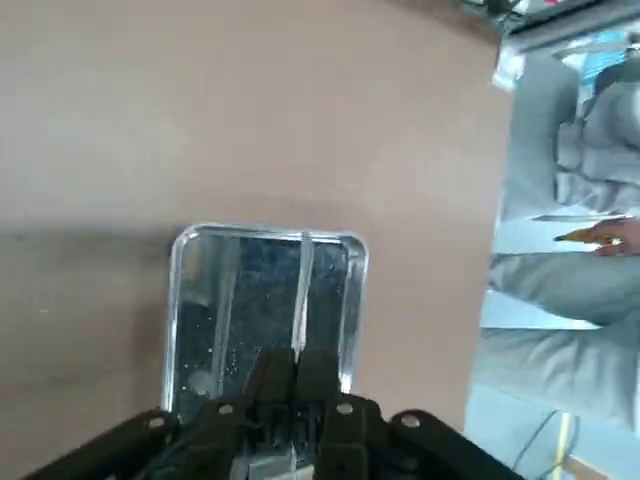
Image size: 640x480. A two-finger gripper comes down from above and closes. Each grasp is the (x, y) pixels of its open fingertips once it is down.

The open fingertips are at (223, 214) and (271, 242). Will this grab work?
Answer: No

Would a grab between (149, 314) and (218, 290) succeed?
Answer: No

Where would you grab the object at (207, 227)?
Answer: [[208, 206], [229, 246]]

